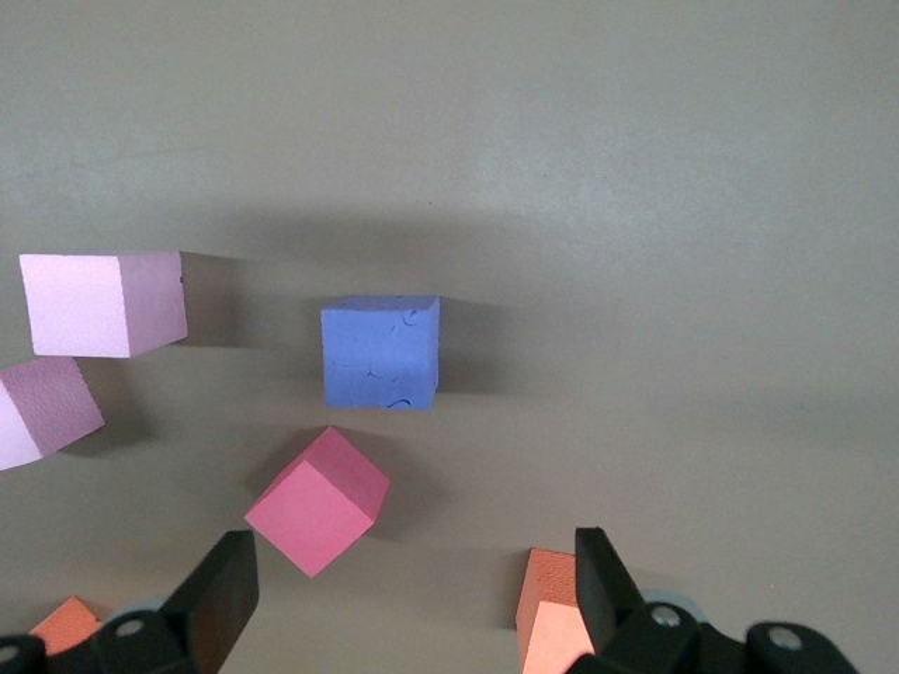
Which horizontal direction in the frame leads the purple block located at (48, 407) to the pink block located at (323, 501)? right
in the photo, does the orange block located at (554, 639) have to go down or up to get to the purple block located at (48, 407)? up
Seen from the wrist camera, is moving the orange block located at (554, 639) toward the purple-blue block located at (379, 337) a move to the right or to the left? left
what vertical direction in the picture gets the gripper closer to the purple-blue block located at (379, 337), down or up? up
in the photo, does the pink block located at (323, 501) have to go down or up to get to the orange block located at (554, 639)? down
